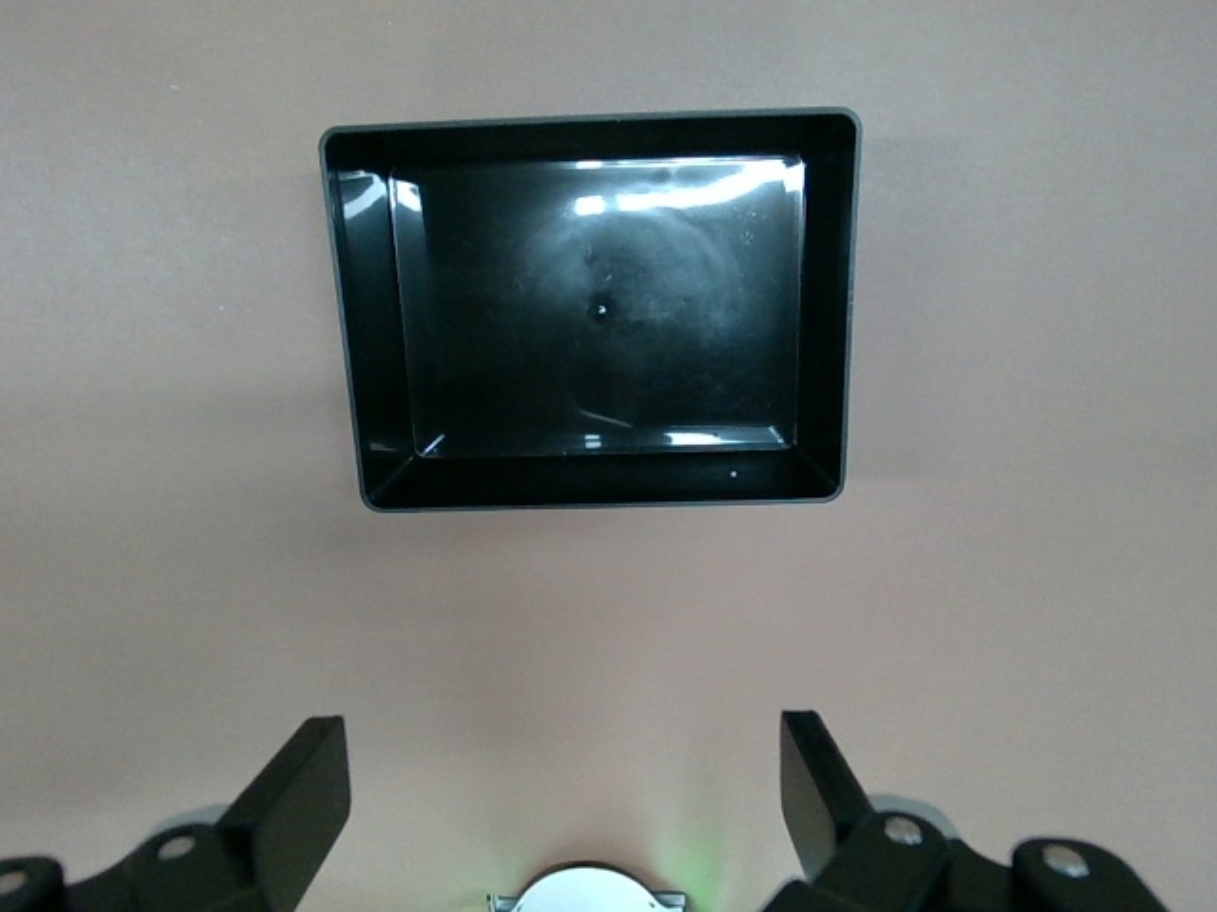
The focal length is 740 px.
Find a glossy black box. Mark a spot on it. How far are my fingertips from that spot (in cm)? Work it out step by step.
Where the fingertips would meet: pixel (564, 726), depth ≈ 16.4 cm
Glossy black box: pixel (598, 304), depth ≈ 55.7 cm
Ahead = object depth − fingertip depth = 55.7 − 16.4 = 39.3 cm
Right of the fingertips ≈ -0.1 cm
Down from the fingertips ≈ -17.6 cm
Straight-line distance = √(ahead² + right² + down²) = √(39.3² + (-0.1)² + (-17.6)²) = 43.1 cm
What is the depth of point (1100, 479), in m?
0.58
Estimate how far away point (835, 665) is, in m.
0.63
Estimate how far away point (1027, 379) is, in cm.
55.9
